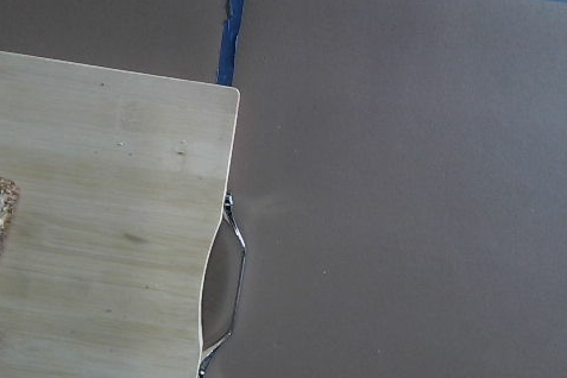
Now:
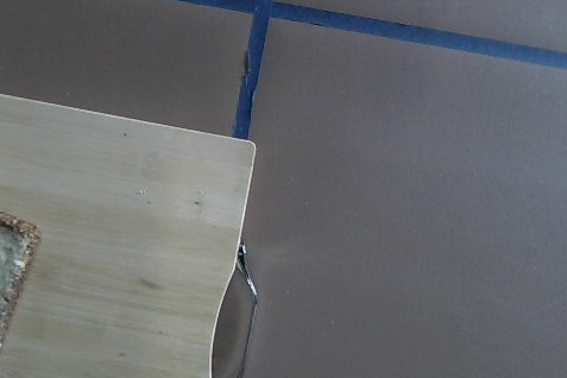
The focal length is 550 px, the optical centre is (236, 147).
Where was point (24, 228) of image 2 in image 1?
[0, 184]
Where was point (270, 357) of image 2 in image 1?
[261, 310]
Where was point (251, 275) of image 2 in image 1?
[239, 226]
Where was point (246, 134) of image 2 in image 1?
[230, 81]
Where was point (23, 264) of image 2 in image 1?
[1, 221]
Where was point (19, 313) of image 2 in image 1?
[1, 272]
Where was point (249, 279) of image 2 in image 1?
[237, 231]
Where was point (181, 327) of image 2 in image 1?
[168, 281]
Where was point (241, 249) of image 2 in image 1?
[228, 199]
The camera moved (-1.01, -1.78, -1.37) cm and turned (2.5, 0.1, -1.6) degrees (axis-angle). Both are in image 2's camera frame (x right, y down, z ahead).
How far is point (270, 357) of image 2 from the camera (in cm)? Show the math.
Match in image 1: (261, 310)
Lens distortion: small
Without the rotation = (261, 310) rotated by (-2.5, -0.1, 1.6) degrees = (255, 337)
Parallax in y = 337 − 357 = -20 px
Pixels from centre = 337 − 147 = 190 px
Depth = (focal length × move down − pixels from centre × move ahead) / parallax = (550 × (-1.78) − 190 × (-1.37)) / (-20) = (-979 − (-260.3)) / (-20) = -718.7 / (-20) = 35.9 cm
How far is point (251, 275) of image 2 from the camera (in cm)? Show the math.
Match in image 1: (239, 226)
Lens distortion: small
Without the rotation = (239, 226) rotated by (-2.5, -0.1, 1.6) degrees = (235, 251)
Parallax in y = 251 − 275 = -24 px
Pixels from centre = 251 − 147 = 104 px
Depth = (focal length × move down − pixels from centre × move ahead) / parallax = (550 × (-1.78) − 104 × (-1.37)) / (-24) = (-979 − (-142.48)) / (-24) = -836.52 / (-24) = 34.9 cm
